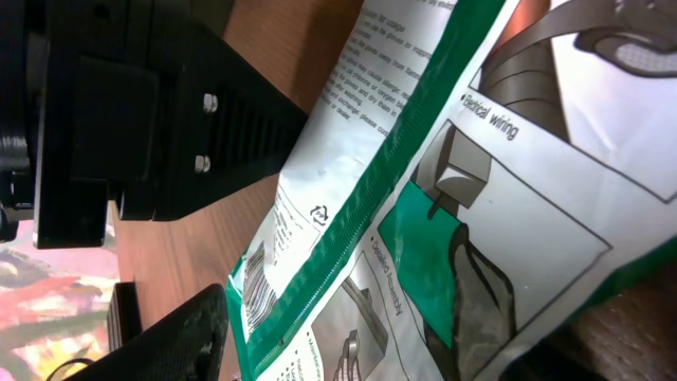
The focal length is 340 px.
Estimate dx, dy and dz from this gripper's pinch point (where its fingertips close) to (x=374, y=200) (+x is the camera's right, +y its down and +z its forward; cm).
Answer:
(1.4, -3.1, 2.2)

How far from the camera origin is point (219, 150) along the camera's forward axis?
122mm

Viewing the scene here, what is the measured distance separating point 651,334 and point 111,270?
3.256 ft

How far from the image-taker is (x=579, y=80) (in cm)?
7.7

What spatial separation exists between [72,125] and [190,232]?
221 mm

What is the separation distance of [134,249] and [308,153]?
0.379 metres

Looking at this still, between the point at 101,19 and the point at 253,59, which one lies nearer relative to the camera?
the point at 101,19

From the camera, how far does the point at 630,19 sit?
71 mm

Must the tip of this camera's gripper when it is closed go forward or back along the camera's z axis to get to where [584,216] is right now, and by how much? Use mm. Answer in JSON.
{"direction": "back", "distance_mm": 21}

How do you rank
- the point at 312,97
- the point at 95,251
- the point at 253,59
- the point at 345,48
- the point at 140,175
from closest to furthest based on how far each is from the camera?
the point at 140,175
the point at 345,48
the point at 312,97
the point at 253,59
the point at 95,251

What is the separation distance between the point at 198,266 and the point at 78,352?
89.7 centimetres

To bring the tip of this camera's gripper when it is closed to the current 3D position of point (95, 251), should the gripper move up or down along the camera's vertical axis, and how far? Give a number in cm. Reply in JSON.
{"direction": "down", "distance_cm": 11.1}

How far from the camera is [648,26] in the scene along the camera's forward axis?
0.069 m

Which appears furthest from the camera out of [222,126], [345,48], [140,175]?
[345,48]

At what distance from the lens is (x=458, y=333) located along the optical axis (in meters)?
0.088

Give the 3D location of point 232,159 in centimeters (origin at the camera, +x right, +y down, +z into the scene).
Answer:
(-3.9, -1.1, 12.8)

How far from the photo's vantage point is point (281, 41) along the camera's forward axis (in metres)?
0.205

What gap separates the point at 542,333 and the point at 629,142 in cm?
4.6

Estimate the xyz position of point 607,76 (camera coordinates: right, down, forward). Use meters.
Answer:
(0.059, -0.024, 0.073)

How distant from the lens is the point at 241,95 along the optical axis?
0.121 meters

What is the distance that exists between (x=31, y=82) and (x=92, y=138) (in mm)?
25

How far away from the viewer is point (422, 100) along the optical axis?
0.354ft

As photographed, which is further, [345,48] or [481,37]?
[345,48]

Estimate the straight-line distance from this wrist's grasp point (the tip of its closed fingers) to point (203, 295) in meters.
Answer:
0.035

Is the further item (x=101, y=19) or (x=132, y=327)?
(x=132, y=327)

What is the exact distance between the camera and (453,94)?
0.100 meters

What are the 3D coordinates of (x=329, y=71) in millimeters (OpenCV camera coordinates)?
(-3, -57, 166)
